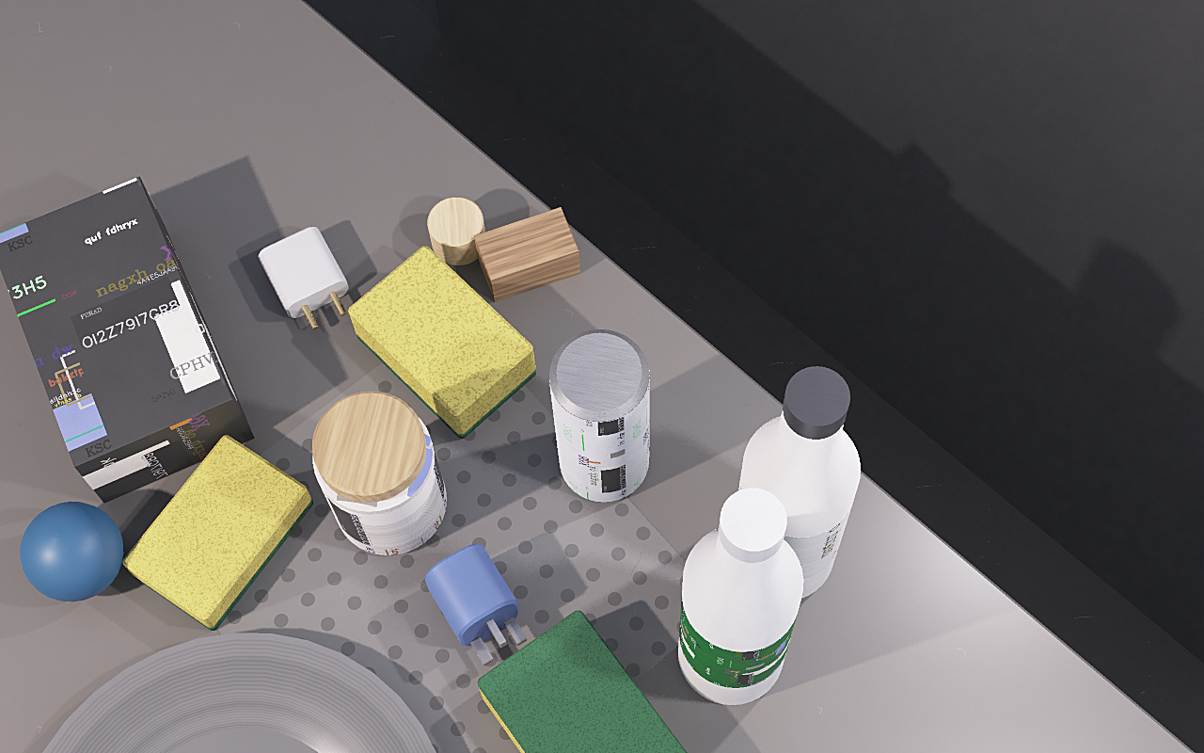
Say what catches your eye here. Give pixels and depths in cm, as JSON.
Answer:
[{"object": "bottle", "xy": [808, 468], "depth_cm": 86.8}, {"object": "can", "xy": [601, 414], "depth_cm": 93.1}]

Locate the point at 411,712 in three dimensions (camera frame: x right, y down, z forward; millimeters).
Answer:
(-105, 185, 988)

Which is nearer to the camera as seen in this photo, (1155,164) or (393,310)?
(393,310)

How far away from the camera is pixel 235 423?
41.11 inches

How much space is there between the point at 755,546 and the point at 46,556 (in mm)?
423

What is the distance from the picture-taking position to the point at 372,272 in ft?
3.663

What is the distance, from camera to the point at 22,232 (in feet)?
3.486

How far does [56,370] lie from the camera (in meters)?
1.026

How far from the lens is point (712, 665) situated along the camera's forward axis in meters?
0.935

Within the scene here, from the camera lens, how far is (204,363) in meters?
1.025

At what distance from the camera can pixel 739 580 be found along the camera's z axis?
2.746ft

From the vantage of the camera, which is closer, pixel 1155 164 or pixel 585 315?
pixel 585 315

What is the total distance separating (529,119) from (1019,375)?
652 mm

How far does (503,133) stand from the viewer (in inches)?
75.97

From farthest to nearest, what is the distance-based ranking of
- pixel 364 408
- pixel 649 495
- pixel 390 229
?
pixel 390 229 → pixel 649 495 → pixel 364 408

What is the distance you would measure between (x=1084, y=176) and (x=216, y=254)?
60.0cm

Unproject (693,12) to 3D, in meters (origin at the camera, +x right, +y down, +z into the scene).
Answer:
(0.078, -0.308, 1.512)

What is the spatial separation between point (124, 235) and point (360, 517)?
0.774ft
